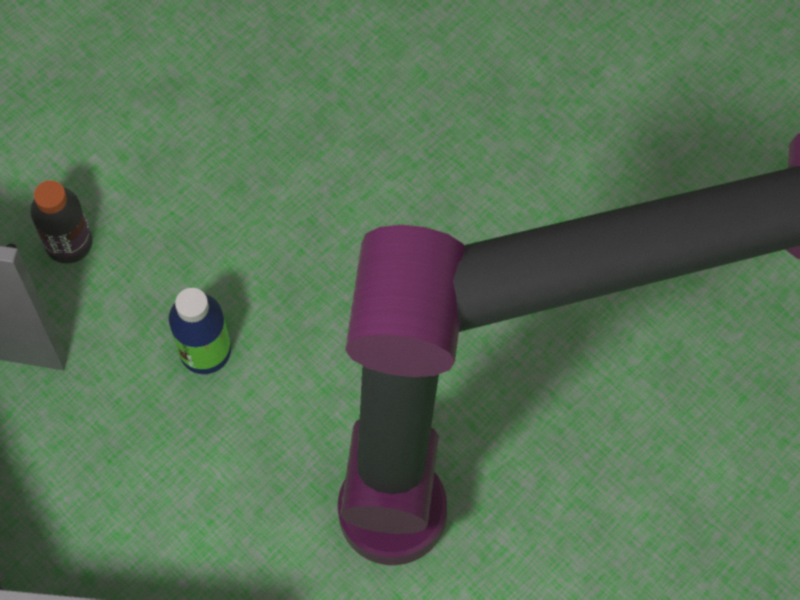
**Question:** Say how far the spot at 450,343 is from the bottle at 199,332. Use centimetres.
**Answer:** 54cm

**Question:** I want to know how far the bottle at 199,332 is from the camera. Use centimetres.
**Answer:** 194cm

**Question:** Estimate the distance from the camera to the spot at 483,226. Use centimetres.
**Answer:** 209cm

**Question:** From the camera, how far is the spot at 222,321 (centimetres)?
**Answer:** 196cm

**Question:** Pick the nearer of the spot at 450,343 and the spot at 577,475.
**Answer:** the spot at 450,343

